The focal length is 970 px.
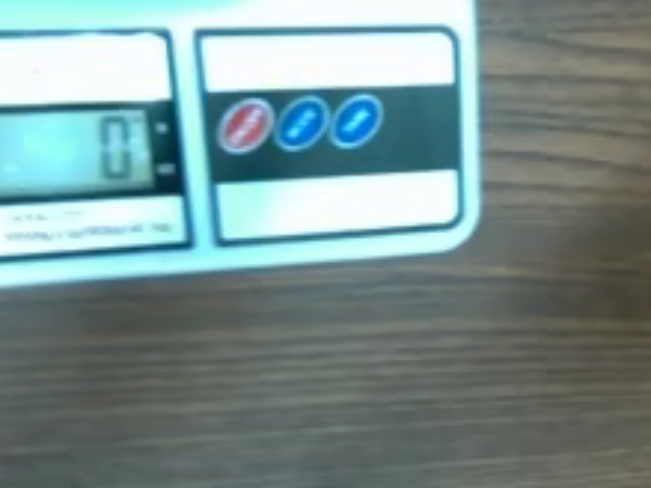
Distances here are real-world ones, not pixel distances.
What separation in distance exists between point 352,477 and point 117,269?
0.09 m

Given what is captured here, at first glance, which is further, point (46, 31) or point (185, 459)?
point (185, 459)

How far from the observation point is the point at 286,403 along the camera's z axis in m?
0.29

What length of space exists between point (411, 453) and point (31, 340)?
11.0cm

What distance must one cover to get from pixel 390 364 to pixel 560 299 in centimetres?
5.7

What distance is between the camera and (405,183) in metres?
0.27

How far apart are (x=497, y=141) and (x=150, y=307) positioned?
0.11 m

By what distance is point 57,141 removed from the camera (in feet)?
0.86

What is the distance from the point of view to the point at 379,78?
0.27 meters

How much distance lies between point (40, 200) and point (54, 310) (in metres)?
0.04

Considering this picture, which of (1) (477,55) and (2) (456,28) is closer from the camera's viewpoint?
(2) (456,28)

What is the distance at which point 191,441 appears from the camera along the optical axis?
0.947 ft

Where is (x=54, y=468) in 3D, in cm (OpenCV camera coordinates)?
(-7.3, 6.3, 28.6)

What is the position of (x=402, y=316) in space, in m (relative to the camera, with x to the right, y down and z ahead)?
(0.024, 0.022, 0.292)

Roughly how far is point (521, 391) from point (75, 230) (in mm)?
135

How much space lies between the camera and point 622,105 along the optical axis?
11.53 inches

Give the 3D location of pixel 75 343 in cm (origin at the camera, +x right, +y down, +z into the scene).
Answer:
(-6.6, 2.8, 28.4)

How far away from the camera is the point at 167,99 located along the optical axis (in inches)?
10.29

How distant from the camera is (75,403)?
0.935 feet

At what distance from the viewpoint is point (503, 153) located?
291mm

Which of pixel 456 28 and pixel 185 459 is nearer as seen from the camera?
pixel 456 28
